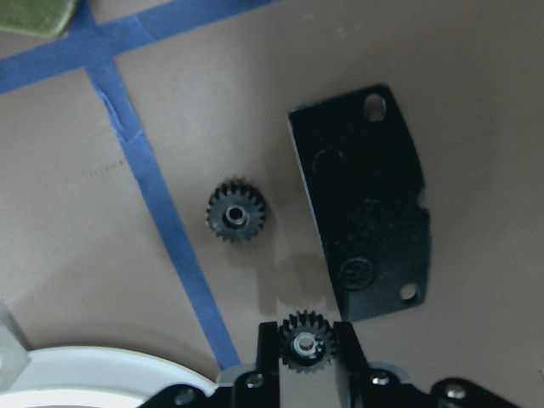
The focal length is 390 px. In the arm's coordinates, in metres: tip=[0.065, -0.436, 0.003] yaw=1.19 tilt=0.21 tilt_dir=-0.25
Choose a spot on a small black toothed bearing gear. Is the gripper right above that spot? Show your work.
Small black toothed bearing gear: at (235, 212)
Going straight down, the gripper lands at: (304, 346)
Error right in the picture ≈ -0.025 m
Error up in the picture ≈ 0.058 m
Picture right, in the arm's axes = (cos(yaw), sin(yaw)) = (cos(1.19), sin(1.19)) = (0.372, 0.928)
Picture up, in the arm's axes = (-sin(yaw), cos(yaw)) = (-0.928, 0.372)
Move = error right × picture right + error up × picture up = -0.025 × (0.372, 0.928) + 0.058 × (-0.928, 0.372) = (-0.063, -0.002) m
Goal = tip + move = (0.065, -0.436) + (-0.063, -0.002) = (0.002, -0.438) m
Length of the move = √((-0.063)² + (-0.002)²) = 0.063 m
Lined up (within 0.02 m)? 0.063 ≥ 0.02, so no
